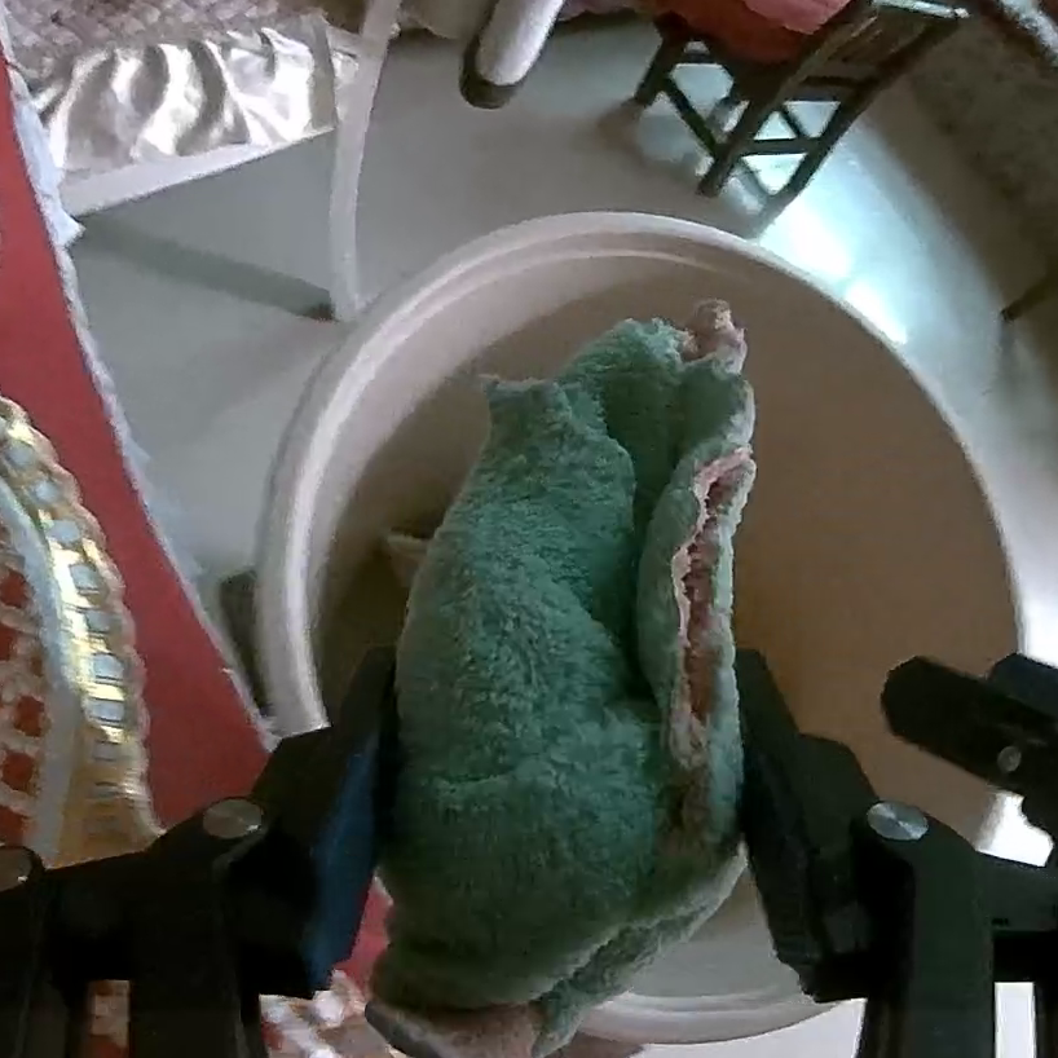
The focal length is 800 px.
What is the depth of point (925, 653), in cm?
29.9
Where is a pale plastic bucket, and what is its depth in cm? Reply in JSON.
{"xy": [869, 549], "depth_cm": 33.0}
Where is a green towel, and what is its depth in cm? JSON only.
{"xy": [560, 834], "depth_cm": 8.4}
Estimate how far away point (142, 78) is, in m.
0.528
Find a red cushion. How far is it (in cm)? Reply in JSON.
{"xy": [754, 0], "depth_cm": 103.9}
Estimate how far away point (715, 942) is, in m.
0.243
